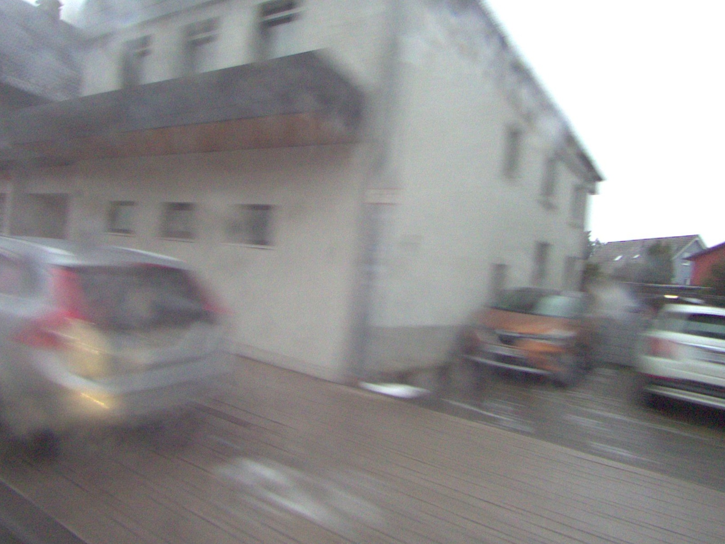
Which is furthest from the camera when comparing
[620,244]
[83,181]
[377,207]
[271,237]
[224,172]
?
[620,244]

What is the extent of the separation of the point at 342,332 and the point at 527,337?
318cm

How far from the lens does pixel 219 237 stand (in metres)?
7.17

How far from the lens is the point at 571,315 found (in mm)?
7669

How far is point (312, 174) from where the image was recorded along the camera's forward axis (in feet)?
20.9

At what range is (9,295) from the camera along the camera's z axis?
295cm

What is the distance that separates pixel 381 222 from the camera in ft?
20.5

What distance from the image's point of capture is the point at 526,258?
38.5 feet

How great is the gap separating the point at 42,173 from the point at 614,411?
1308 cm

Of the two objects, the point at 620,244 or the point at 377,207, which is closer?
the point at 377,207

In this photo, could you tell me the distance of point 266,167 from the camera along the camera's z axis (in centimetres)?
676

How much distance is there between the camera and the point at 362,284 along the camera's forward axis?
6.06 m

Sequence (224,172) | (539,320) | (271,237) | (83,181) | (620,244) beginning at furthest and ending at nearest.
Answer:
(620,244)
(83,181)
(539,320)
(224,172)
(271,237)

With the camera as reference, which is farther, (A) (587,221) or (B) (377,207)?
(A) (587,221)

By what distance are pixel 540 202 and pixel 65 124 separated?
10.9m

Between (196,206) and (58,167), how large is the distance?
18.0 feet

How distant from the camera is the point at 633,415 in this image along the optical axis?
21.2ft

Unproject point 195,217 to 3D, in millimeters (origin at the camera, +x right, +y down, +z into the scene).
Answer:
(-2801, -871, 7378)

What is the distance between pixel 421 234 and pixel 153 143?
476cm

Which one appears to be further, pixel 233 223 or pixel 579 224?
pixel 579 224

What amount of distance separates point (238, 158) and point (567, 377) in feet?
20.5

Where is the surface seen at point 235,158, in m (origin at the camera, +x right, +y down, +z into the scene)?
(-2.04, -1.74, 7.10)

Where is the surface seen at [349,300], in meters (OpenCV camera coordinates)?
(-0.18, 0.36, 5.95)
